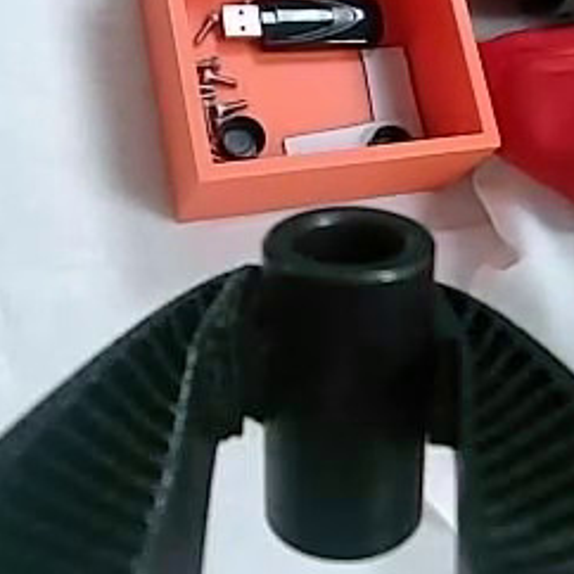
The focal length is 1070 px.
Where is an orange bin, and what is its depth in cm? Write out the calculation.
Position in the image: (314, 41)
Endpoints: (150, 54), (466, 15)
Apparent size = sqrt((466 - 150)^2 + (54 - 15)^2) = 318 px
Real size: about 10.6 cm
Depth = focal length * real size / apparent size = 1070 * 10.6 / 318 = 35.7 cm
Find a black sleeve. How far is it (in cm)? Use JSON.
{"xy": [347, 397], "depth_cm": 13.2}
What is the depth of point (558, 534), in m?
0.09
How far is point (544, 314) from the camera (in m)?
0.34
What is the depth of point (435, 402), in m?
0.14
